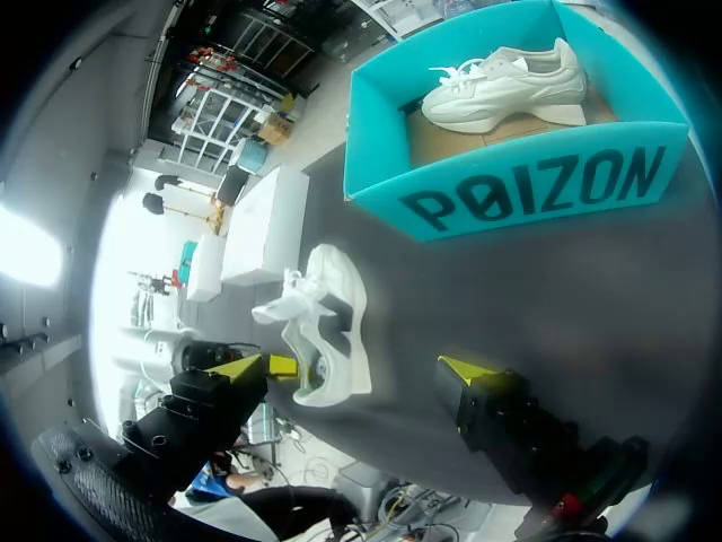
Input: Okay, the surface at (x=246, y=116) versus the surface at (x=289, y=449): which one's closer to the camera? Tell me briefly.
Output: Closer: the surface at (x=289, y=449)
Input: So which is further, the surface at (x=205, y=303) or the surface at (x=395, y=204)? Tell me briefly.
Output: The farther one is the surface at (x=205, y=303).
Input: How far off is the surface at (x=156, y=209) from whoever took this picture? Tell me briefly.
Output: Approximately 3.07 m.
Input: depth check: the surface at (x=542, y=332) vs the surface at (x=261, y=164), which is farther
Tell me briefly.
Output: The surface at (x=261, y=164) is further.
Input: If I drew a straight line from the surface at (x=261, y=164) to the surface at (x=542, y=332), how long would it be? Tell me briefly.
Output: Around 3.91 m.
